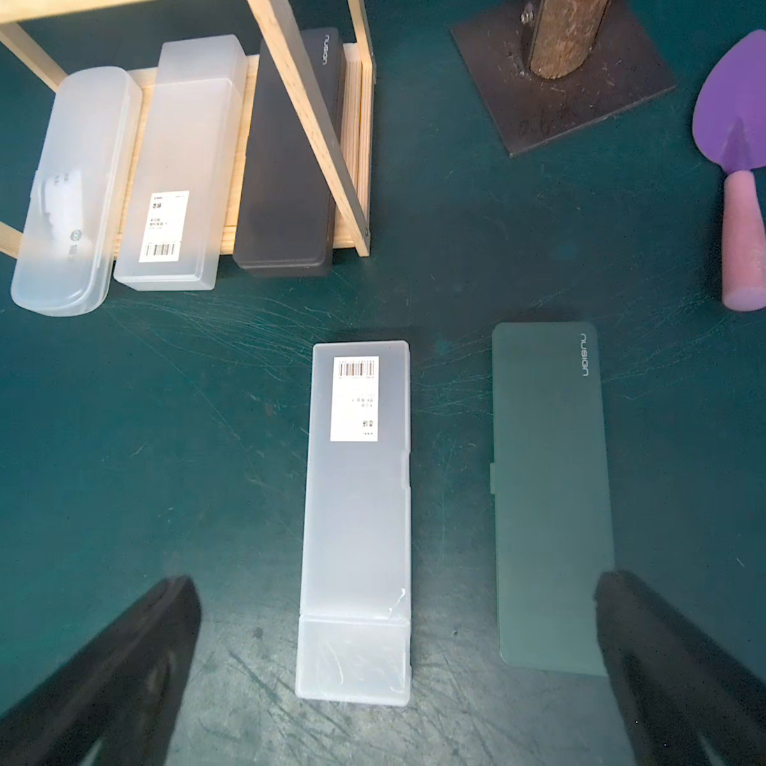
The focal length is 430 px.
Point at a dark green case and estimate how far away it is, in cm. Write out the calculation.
Location: (548, 469)
Endpoints: (495, 502), (609, 496)
Span in pixels = sqrt((609 - 495)^2 + (502 - 496)^2) = 114 px
Physical span: about 7.0 cm
Distance from the camera = focal length * physical span / span in pixels = 430 * 7.0 / 114 = 26.4 cm
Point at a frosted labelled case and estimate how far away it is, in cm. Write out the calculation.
Location: (356, 594)
Endpoints: (305, 518), (410, 523)
Span in pixels = sqrt((410 - 305)^2 + (523 - 518)^2) = 105 px
Physical span: about 7.1 cm
Distance from the camera = focal length * physical span / span in pixels = 430 * 7.1 / 105 = 29.1 cm
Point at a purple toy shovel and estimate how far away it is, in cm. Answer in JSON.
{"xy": [747, 107], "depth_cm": 33.2}
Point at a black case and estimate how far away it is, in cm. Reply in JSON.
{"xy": [283, 235], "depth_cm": 32.0}
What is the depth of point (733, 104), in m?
0.33
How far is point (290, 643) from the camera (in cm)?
29.3
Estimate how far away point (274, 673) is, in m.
0.29
